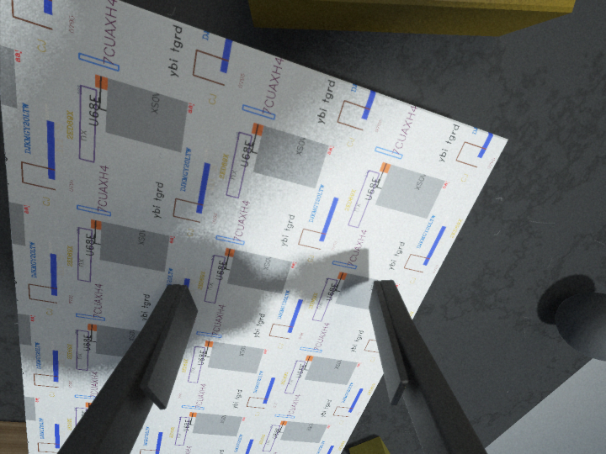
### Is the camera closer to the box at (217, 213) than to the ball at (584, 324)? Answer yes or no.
Yes.

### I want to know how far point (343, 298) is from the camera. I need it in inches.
Approximately 5.5in.

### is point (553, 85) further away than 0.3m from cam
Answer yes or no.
No.

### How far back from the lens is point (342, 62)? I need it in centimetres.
Approximately 13.0cm.

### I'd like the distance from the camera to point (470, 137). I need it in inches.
Approximately 4.5in.

